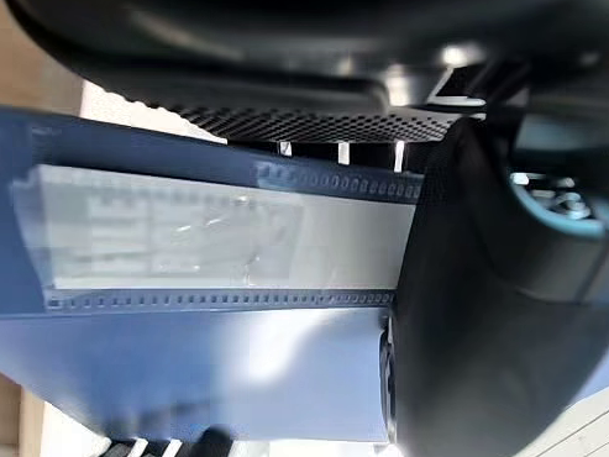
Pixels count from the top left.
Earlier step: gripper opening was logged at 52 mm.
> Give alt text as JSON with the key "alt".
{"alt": "Blurry close-up of a glossy blue surface with a whitish strip, framed by black parts"}
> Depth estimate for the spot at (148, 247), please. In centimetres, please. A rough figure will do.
8 cm
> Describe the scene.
A close, slightly blurry view shows a shiny blue surface with a long whitish panel set into it, edged by rows of small marks. Black parts, one with a perforated texture, frame the top and right. Bright light glares off the lower blue area.
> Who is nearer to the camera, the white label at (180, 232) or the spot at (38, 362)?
the white label at (180, 232)
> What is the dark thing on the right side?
It is a smooth black plastic-looking part, probably belonging to the gripper.
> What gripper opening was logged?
The logged gripper opening was 52 mm.
